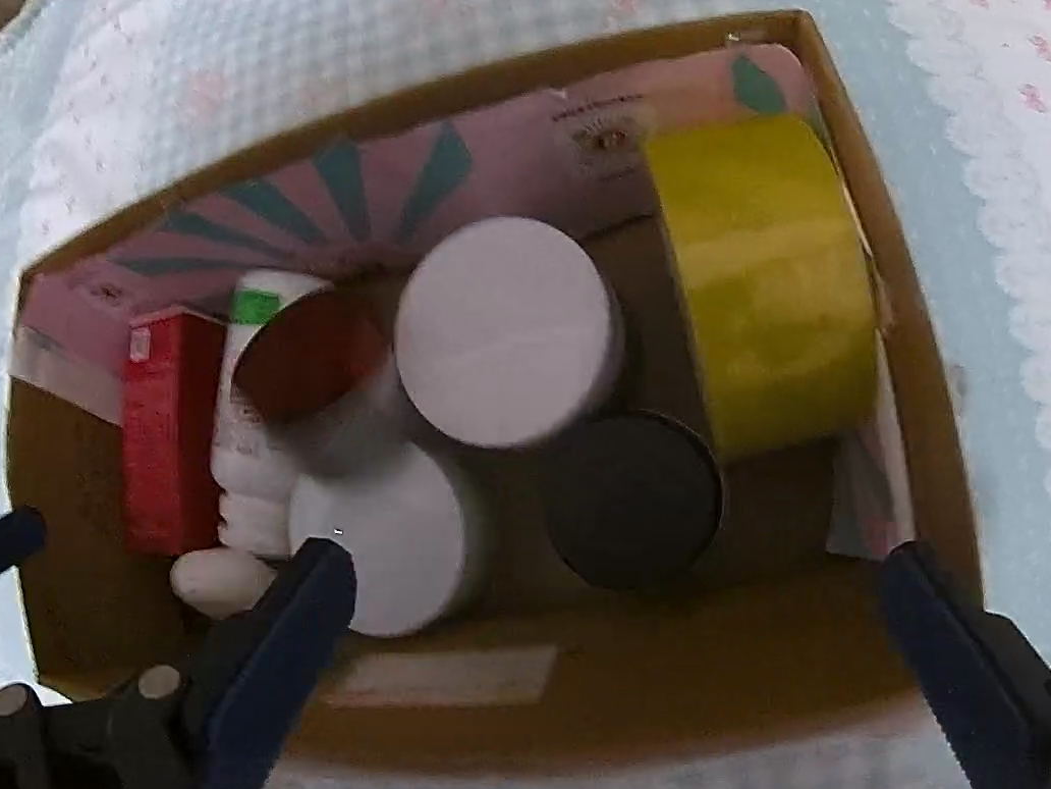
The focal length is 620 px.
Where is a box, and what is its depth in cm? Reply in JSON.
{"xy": [551, 679], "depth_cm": 14.3}
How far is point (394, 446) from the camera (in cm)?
18.4
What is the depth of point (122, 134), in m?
0.291
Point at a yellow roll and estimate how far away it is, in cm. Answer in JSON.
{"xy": [772, 274], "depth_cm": 12.5}
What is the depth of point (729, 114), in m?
0.166
